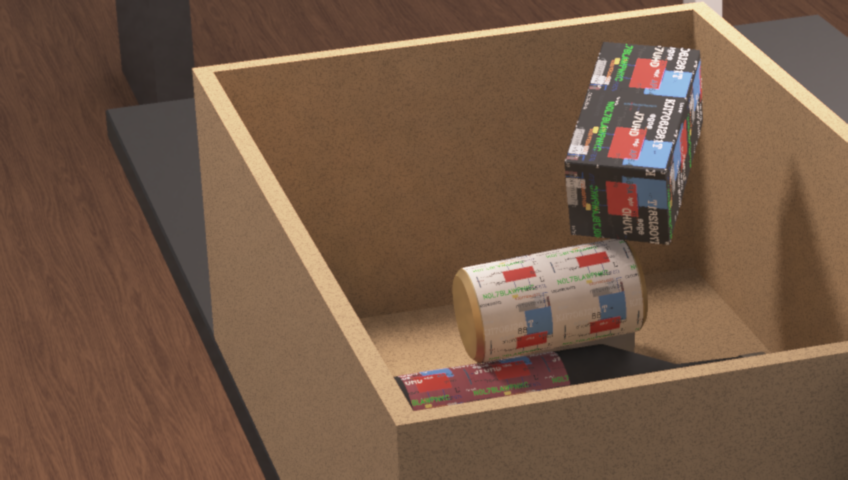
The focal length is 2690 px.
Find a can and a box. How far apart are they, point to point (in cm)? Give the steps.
Can: at (550, 300), depth ≈ 181.1 cm
Box: at (634, 143), depth ≈ 181.3 cm
Gap in the image plane ≈ 12.0 cm
Depth gap = 181.3 - 181.1 = 0.2 cm
Straight-line distance = √(gap in the image plane² + depth gap²) = √(12.0² + 0.2²) = 12.0 cm
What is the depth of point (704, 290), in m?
2.104
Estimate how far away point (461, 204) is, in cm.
206.9
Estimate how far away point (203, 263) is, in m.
2.200
